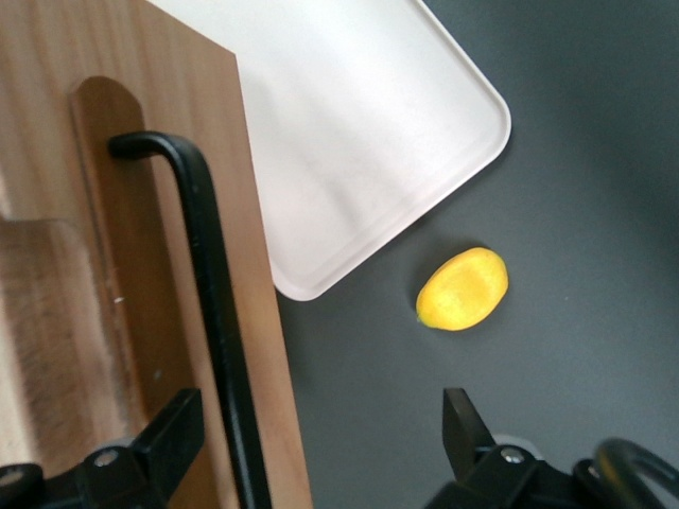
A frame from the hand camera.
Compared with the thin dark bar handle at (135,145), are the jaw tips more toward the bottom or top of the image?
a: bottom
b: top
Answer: a
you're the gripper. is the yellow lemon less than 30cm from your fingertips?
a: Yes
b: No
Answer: a
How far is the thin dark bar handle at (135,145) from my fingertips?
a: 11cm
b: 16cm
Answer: a
